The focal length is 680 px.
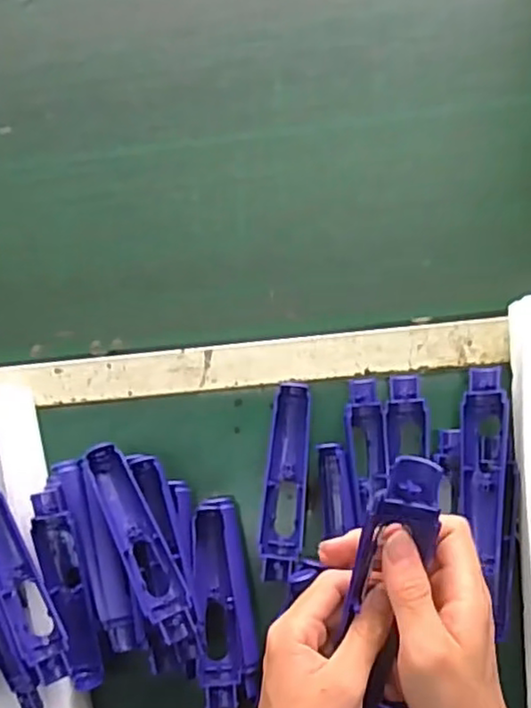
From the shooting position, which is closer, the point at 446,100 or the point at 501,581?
the point at 501,581

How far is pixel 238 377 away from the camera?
62.6 centimetres

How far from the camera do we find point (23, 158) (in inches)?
26.84

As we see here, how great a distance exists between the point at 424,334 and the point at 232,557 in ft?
0.85

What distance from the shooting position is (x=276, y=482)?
1.958ft

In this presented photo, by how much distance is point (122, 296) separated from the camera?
656 mm

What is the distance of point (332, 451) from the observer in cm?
59.3

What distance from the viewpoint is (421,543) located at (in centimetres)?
34.6

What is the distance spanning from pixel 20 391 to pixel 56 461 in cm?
7.1

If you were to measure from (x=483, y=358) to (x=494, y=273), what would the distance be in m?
0.07

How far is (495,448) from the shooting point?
569 mm

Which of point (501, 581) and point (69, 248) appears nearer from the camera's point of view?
point (501, 581)

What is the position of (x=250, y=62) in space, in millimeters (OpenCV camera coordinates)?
(-12, -252, 673)

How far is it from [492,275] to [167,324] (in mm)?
296

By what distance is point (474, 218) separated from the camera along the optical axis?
2.023 feet

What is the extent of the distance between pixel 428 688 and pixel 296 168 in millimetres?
476

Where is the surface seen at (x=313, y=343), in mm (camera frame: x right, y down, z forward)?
(44, -4, 626)

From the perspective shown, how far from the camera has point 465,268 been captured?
0.62 metres

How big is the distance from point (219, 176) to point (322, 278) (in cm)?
13.3

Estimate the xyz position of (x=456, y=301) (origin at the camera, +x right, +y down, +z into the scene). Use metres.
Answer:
(0.172, -0.041, 0.623)
